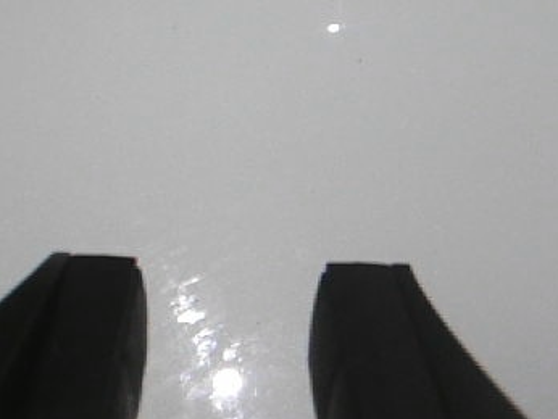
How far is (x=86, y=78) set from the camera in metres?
0.649

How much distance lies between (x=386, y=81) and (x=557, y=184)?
15.0 cm

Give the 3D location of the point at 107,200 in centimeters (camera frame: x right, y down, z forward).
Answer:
(-12.2, -0.6, 55.9)

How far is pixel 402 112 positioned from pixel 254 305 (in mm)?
194

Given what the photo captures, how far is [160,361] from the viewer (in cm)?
47.4

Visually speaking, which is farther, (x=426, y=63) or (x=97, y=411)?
(x=426, y=63)

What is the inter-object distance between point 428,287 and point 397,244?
0.036 meters

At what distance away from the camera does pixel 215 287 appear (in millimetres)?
504

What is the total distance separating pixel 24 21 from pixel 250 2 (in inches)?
8.29

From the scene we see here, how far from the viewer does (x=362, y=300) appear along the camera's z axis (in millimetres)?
107

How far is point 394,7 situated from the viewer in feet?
2.193

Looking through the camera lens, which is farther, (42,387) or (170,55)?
(170,55)

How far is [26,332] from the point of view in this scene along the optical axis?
0.092 meters

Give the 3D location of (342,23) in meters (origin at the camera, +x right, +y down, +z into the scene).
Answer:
(0.054, -0.158, 0.663)

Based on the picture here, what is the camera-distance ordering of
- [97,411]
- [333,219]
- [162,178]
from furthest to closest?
[162,178]
[333,219]
[97,411]

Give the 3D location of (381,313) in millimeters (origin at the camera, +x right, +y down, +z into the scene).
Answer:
(13, 13, 104)

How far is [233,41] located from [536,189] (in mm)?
276

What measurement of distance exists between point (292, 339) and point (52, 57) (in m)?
0.351

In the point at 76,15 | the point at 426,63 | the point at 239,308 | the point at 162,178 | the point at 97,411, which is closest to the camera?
the point at 97,411

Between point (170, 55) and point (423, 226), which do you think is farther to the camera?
point (170, 55)

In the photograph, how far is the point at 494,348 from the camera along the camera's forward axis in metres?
0.461

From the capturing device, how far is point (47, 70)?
66.0cm

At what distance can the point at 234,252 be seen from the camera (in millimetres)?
519
